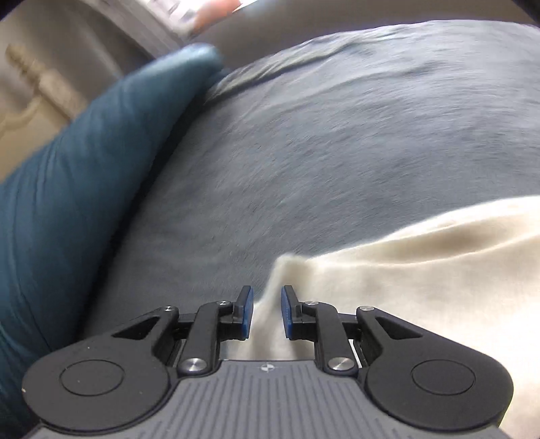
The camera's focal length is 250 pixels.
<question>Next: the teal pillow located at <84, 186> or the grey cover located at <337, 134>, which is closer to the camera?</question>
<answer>the grey cover</answer>
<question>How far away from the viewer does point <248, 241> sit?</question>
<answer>about 23.5cm</answer>
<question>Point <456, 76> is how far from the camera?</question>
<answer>about 20.6cm</answer>
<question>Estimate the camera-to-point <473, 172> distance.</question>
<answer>about 15.2cm</answer>
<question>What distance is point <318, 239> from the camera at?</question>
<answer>about 20.0cm</answer>
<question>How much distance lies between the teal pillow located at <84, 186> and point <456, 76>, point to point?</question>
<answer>about 53.7cm</answer>
